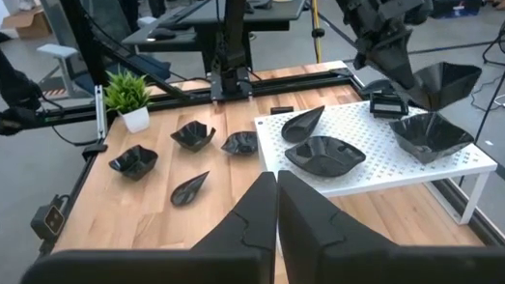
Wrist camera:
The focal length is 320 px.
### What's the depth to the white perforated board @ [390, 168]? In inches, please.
Roughly 17.7 inches from the viewpoint.

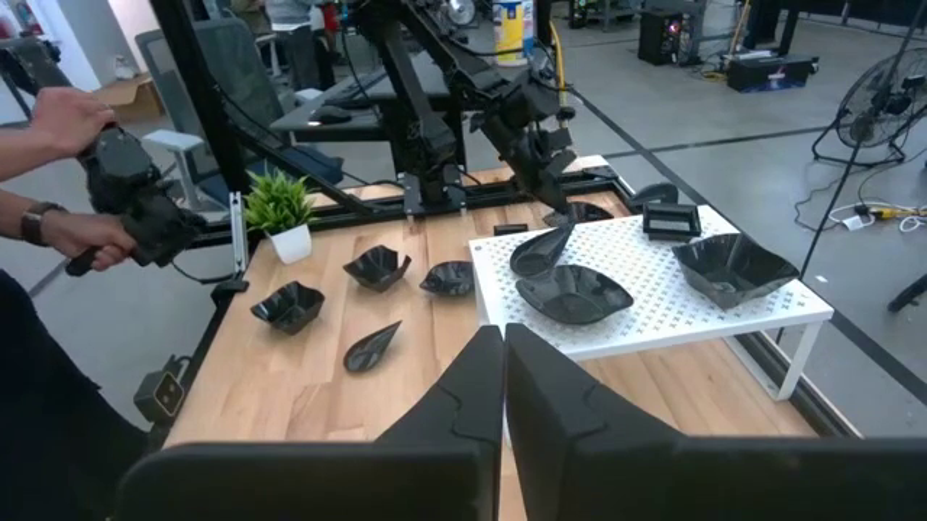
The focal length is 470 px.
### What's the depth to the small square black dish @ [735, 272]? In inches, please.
Roughly 18.8 inches from the viewpoint.

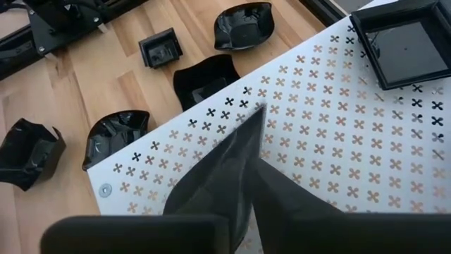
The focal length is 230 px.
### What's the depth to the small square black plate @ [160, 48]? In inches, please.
Roughly 14.4 inches from the viewpoint.

